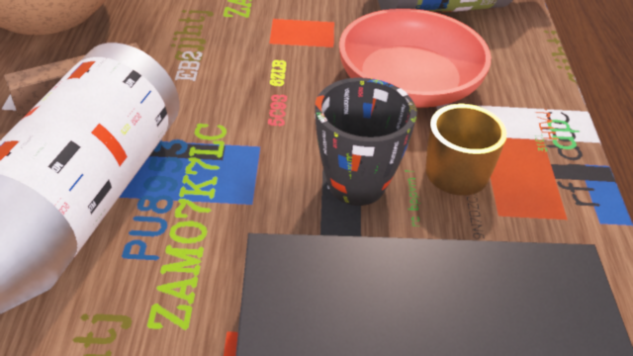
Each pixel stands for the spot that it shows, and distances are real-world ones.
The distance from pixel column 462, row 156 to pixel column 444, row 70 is 117 mm.
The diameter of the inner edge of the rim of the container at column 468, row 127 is 37 mm.
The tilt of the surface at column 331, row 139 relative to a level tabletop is 86°.
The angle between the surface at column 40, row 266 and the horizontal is 82°.
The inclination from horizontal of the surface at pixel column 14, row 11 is 60°.
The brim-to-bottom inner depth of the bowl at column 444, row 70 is 19 mm.
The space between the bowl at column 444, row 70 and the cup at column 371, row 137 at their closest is 38 mm.
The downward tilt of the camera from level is 44°.
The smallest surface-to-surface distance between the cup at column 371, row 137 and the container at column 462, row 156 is 16 mm.
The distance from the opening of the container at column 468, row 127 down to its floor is 33 mm.
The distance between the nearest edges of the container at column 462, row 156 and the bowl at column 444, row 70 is 22 mm.
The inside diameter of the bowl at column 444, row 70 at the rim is 93 mm.
